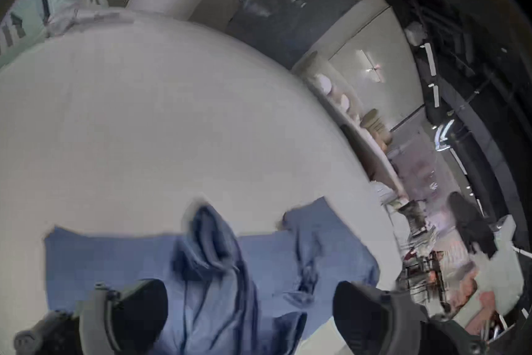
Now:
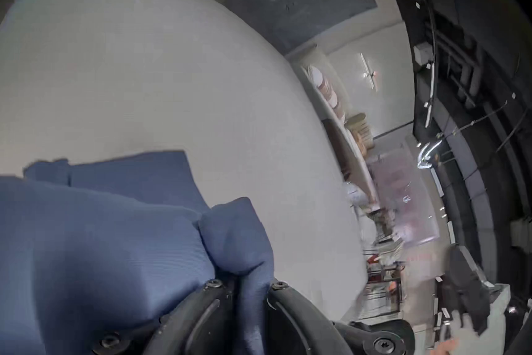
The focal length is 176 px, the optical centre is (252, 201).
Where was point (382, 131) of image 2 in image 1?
[396, 122]
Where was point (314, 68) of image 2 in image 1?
[320, 76]
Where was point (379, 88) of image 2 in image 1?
[385, 80]
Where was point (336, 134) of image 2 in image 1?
[354, 137]
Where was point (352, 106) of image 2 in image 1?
[363, 105]
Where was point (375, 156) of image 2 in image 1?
[395, 149]
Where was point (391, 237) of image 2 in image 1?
[425, 228]
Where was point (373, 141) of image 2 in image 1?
[390, 134]
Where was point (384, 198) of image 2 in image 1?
[412, 190]
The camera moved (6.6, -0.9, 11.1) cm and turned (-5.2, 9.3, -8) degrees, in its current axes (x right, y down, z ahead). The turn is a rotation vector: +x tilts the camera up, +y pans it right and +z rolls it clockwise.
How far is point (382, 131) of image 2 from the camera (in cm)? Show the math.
Match in image 1: (396, 122)
Lens distortion: too large to triangulate
Depth ~ 414.0 cm
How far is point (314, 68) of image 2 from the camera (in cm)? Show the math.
Match in image 1: (320, 76)
Lens distortion: too large to triangulate
Depth ~ 211.1 cm
